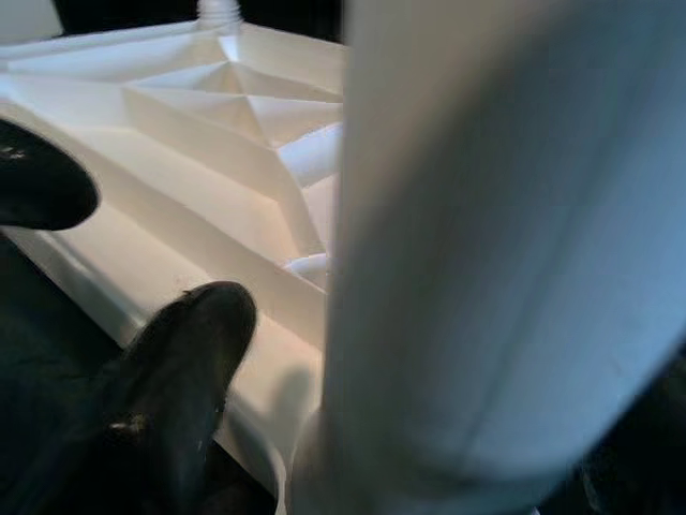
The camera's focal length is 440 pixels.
[request] Tell me if the point at [590, 482] is nearer to the camera than 14 cm.
[reply] yes
[request] What distance is there between the point at [590, 482] and the point at [130, 124]? A rough figure will do. Reply in plain English.
[reply] The straight-line distance between the point at [590, 482] and the point at [130, 124] is 30 cm.
[request] Please tell me the depth of the point at [594, 77] as seen from the camera. A rough figure will do. Reply in plain English.
[reply] The distance from the camera to the point at [594, 77] is 4 cm.
[request] Looking at this photo, is the point at [676, 397] farther from the camera than the point at [128, 94]?
[reply] no
[request] Check which of the point at [452, 78] and the point at [254, 306] is farther from the camera. Reply in plain English.
[reply] Between the point at [254, 306] and the point at [452, 78], the one that lies farther from the camera is the point at [254, 306].
